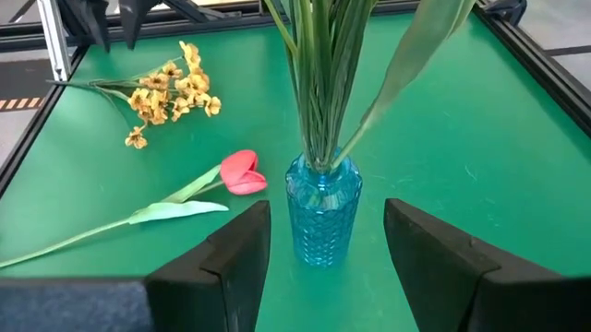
Going straight from the blue vase at pixel (323, 194) to the stem at pixel (99, 230) covers 26.8 cm.
The stem at pixel (99, 230) sits 32.2 cm from the camera.
The width of the red tulip at pixel (245, 181) is 3.8 cm.
